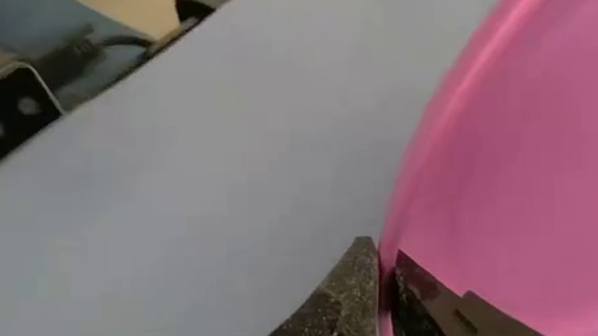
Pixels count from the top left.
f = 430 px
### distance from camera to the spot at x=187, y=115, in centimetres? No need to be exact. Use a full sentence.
The distance between the lens and the spot at x=187, y=115 is 24 centimetres.

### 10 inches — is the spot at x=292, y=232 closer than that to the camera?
Yes.

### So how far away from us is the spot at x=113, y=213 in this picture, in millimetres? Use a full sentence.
The estimated depth of the spot at x=113, y=213 from the camera is 208 millimetres.

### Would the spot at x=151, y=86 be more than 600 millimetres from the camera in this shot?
No.

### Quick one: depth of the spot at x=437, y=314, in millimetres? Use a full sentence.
The spot at x=437, y=314 lies at roughly 65 millimetres from the camera.

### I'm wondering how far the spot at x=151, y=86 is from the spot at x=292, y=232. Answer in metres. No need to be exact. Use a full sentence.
The direct distance between the spot at x=292, y=232 and the spot at x=151, y=86 works out to 0.12 metres.

